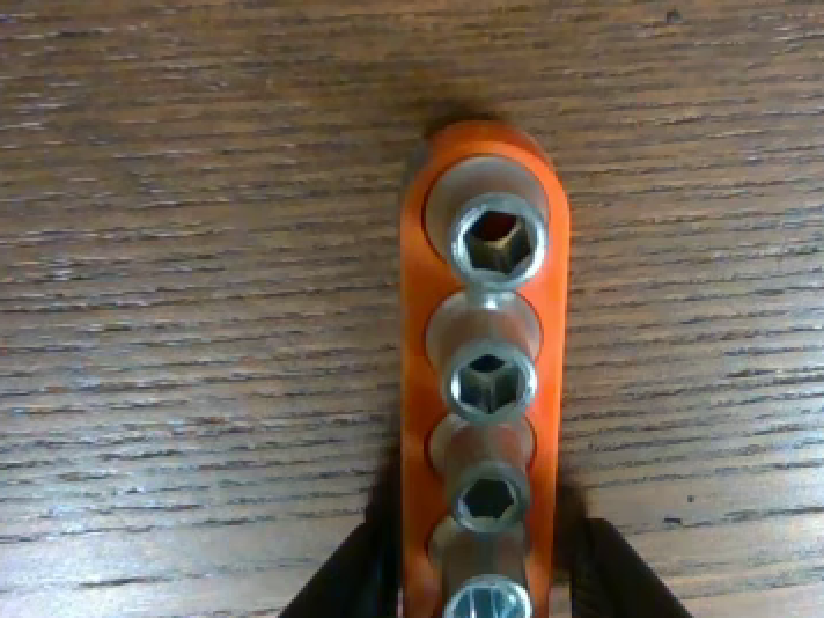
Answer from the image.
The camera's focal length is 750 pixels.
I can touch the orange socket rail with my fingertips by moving 1 millimeter left, 54 millimeters up and 3 millimeters back.
